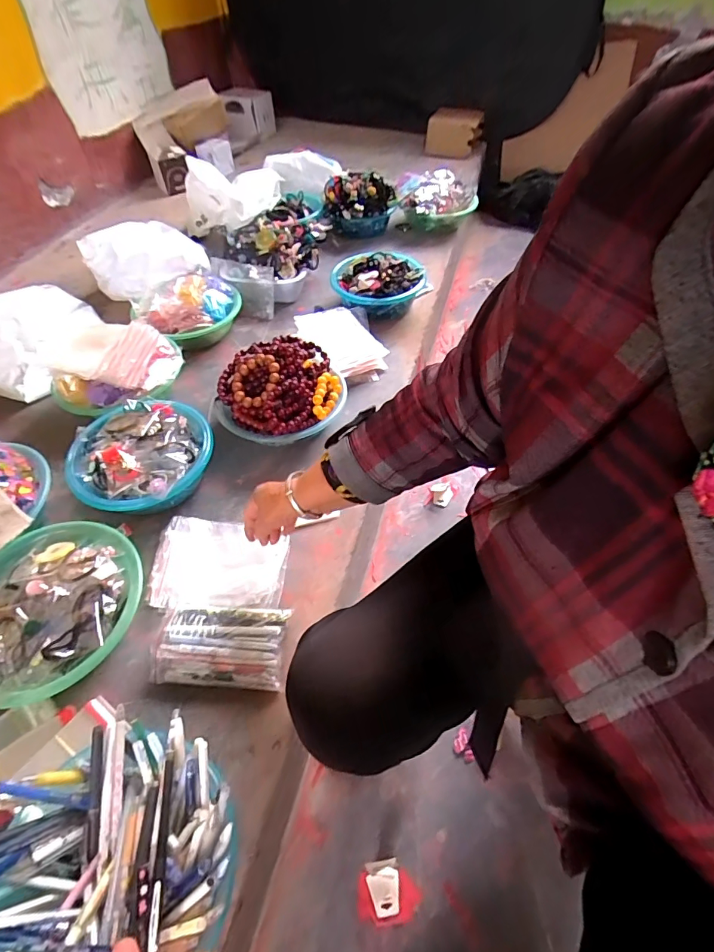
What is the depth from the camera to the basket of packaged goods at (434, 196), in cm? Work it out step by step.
Opposite edges: (399, 201), (479, 201)
True size across the line of sight ≈ 23.7 cm
Size in pixels = 479 - 399 = 80 px
Focal length ≈ 440 px
Depth = focal length * true size / size in pixels = 440 * 23.7 / 80 = 130.3 cm
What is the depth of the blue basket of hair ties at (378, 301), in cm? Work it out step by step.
Opposite edges: (330, 284), (429, 284)
True size across the line of sight ≈ 24.0 cm
Size in pixels = 429 - 330 = 99 px
Depth = focal length * true size / size in pixels = 440 * 24.0 / 99 = 106.7 cm
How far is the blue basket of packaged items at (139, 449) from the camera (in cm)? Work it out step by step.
Opposite edges: (66, 456), (212, 456)
True size across the line of sight ≈ 24.3 cm
Size in pixels = 212 - 66 = 146 px
Depth = focal length * true size / size in pixels = 440 * 24.3 / 146 = 73.2 cm
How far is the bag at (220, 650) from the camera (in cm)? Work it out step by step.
Opposite edges: (155, 642), (282, 651)
True size across the line of sight ≈ 16.7 cm
Size in pixels = sqrt((282 - 155)^2 + (651 - 642)^2) = 127 px
Depth = focal length * true size / size in pixels = 440 * 16.7 / 127 = 57.9 cm
